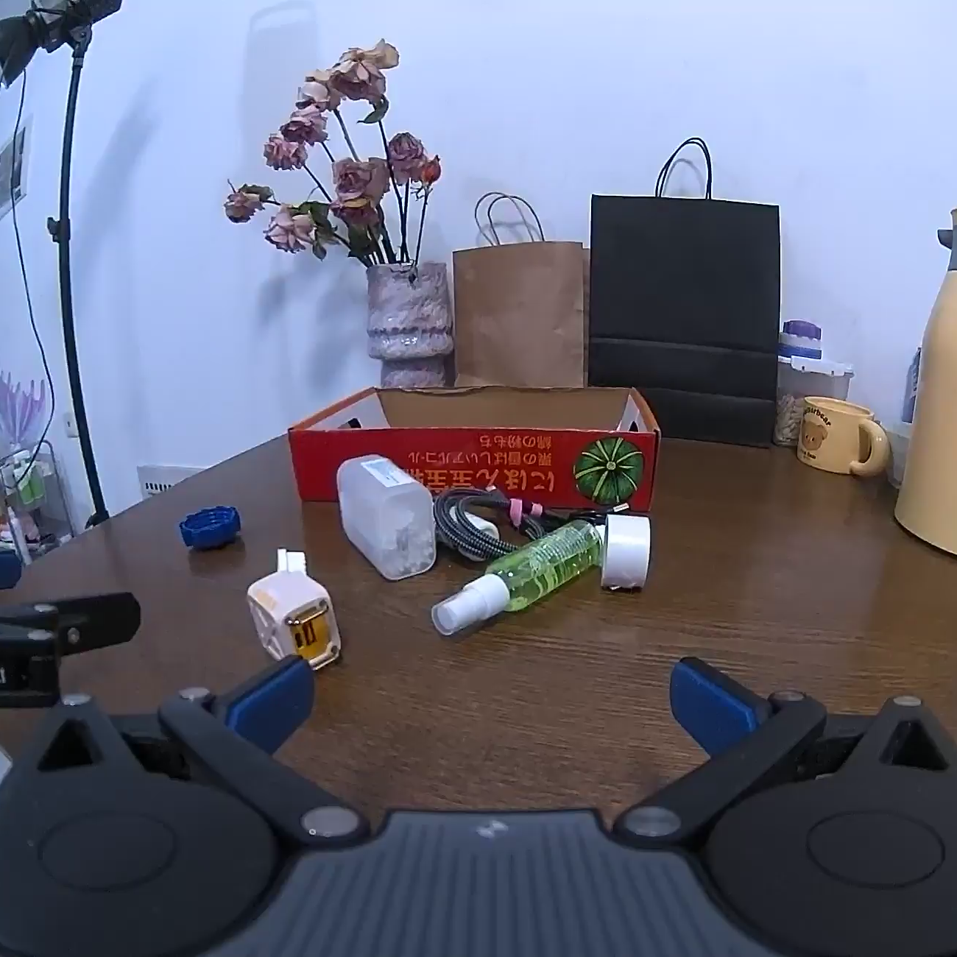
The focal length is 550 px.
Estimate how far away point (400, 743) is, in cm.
23.2
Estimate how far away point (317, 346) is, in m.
0.975
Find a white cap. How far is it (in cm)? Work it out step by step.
Pixel: (482, 599)
Edges: (435, 626), (506, 585)
Apparent span = √((506 − 435)² + (626 − 585)²) = 82 px
Physical span ≈ 4.6 cm
Depth = focal length × physical span / apparent span = 550 × 4.6 / 82 = 30.9 cm
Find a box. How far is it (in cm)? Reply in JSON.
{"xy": [548, 447], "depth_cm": 45.4}
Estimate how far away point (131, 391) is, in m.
1.200
